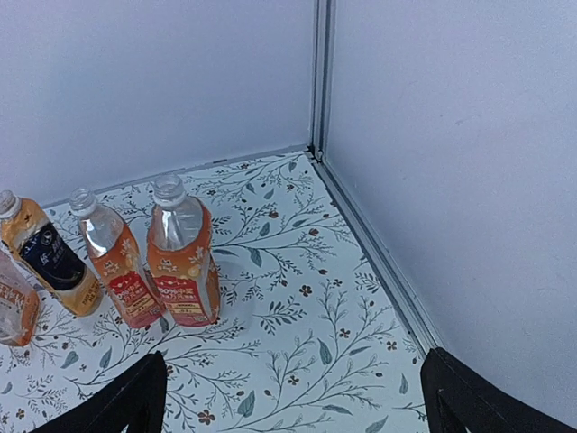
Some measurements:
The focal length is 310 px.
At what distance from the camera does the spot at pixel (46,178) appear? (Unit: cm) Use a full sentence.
The photo places the spot at pixel (46,178) at a depth of 50.3 cm.
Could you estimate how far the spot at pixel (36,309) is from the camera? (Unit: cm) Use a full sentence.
The camera is separated from the spot at pixel (36,309) by 34.8 cm.
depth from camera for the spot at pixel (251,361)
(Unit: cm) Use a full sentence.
Looking through the camera, the spot at pixel (251,361) is about 33.6 cm away.
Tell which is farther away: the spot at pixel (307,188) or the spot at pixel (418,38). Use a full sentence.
In terms of distance to the camera, between the spot at pixel (307,188) and the spot at pixel (418,38) the larger belongs to the spot at pixel (307,188).
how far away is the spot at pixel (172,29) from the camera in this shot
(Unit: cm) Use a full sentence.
The spot at pixel (172,29) is at a depth of 42.3 cm.
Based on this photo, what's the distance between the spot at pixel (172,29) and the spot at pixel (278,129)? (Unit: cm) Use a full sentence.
As the crow flies, the spot at pixel (172,29) to the spot at pixel (278,129) is 30.2 cm.
